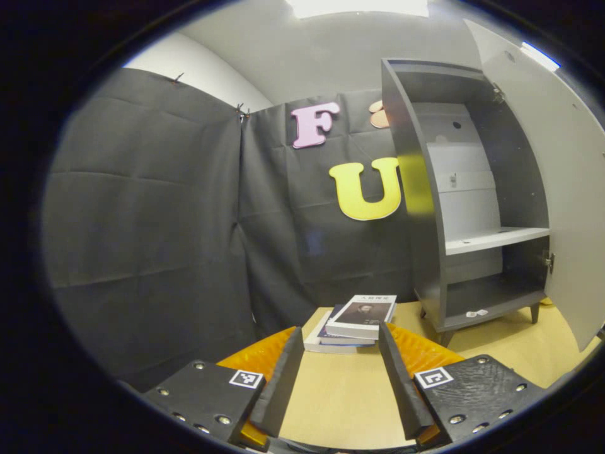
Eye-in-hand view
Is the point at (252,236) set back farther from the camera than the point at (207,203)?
yes
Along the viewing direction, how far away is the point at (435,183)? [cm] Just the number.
34.2
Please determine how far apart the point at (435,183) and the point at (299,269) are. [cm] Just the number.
79.2
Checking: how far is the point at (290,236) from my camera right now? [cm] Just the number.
99.2
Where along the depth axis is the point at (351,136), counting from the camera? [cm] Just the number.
93.2
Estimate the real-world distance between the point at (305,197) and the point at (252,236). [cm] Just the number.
35.1
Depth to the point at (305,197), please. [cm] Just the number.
98.1
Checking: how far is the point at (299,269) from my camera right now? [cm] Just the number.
99.2
